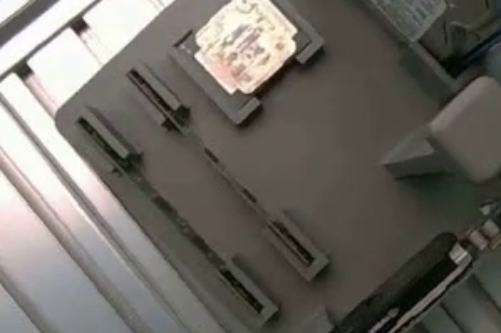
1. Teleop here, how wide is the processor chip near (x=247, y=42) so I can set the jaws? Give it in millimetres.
50 mm.
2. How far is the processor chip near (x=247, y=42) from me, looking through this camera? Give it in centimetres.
34.7 cm.
